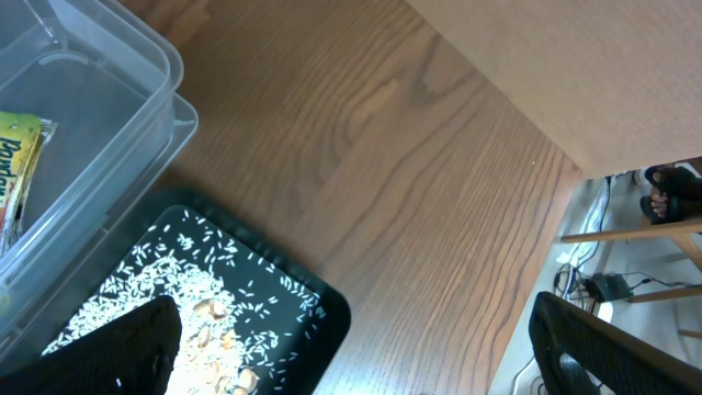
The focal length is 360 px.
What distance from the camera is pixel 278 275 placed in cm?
31.5

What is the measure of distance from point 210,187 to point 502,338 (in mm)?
346

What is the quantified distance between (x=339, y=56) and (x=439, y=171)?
165 millimetres

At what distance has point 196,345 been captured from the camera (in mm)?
284

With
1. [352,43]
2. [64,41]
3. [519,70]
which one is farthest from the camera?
[519,70]

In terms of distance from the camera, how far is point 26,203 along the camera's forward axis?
260 mm

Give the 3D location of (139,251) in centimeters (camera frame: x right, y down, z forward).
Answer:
(-16.5, 4.4, 28.1)

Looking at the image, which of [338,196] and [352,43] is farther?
[352,43]

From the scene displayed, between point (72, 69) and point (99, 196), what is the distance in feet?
0.409

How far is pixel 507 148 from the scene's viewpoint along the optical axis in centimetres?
43.7

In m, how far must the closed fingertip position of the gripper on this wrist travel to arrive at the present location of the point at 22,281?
0.228

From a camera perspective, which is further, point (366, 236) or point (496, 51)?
point (496, 51)

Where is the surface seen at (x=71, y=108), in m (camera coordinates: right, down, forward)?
(-0.221, -0.070, 0.282)

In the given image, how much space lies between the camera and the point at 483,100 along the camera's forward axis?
435 mm

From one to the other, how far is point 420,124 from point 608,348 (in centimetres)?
35.1

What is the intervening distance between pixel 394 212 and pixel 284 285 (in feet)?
0.436

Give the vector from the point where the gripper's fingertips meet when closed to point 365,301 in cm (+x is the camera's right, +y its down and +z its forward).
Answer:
(1.8, 6.7, 24.9)

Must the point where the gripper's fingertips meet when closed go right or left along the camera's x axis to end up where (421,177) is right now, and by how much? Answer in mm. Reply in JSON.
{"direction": "right", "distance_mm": 80}

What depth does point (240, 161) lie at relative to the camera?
32.3 centimetres

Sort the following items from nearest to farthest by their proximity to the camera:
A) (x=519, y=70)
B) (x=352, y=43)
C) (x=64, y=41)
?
(x=64, y=41) < (x=352, y=43) < (x=519, y=70)

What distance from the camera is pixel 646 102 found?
1.157 ft

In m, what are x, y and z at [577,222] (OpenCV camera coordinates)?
(1.039, 0.119, 1.598)

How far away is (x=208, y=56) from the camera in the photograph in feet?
1.076

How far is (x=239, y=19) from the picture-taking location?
13.53 inches

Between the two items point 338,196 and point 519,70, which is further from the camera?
point 519,70

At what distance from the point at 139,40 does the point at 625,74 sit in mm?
421

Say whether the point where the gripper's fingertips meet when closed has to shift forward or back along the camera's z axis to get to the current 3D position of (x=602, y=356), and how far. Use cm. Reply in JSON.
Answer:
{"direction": "back", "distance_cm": 2.9}
